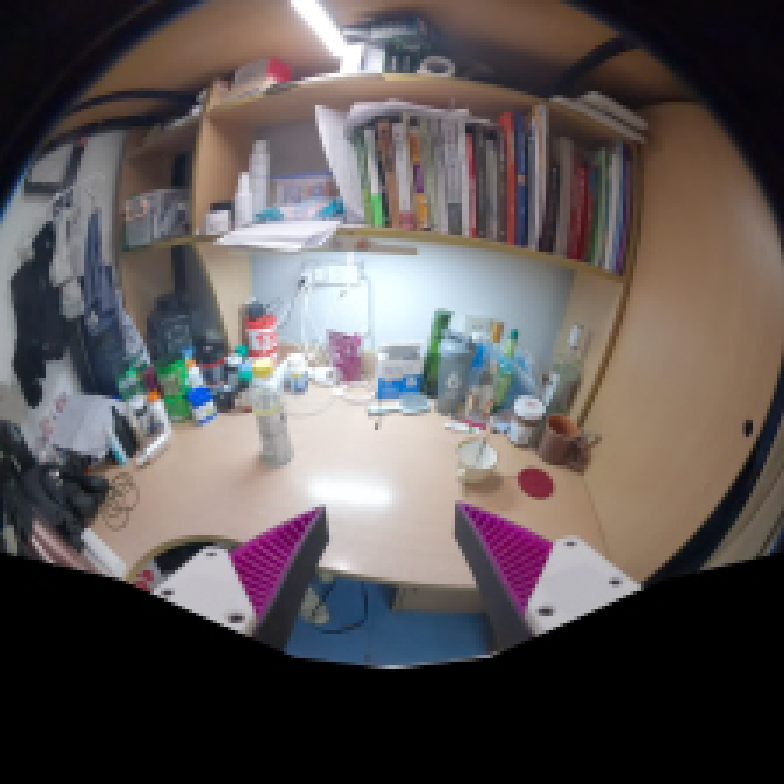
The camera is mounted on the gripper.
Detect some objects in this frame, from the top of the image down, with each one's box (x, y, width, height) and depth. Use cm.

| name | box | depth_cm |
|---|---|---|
| book | [497, 112, 21, 133] | 44.8 |
| book | [392, 119, 21, 112] | 45.1 |
| book | [374, 119, 25, 109] | 48.0 |
| book | [410, 119, 20, 112] | 53.9 |
| book | [441, 119, 21, 115] | 51.3 |
| book | [553, 136, 21, 120] | 41.6 |
| book | [539, 161, 21, 91] | 51.2 |
| green glass bottle | [424, 308, 28, 91] | 80.0 |
| gray tumbler | [438, 329, 38, 87] | 73.9 |
| blue and white box | [378, 343, 46, 56] | 84.2 |
| clear plastic bottle | [248, 360, 46, 106] | 55.1 |
| brown mug | [539, 413, 59, 59] | 65.5 |
| red round coaster | [518, 469, 35, 31] | 63.6 |

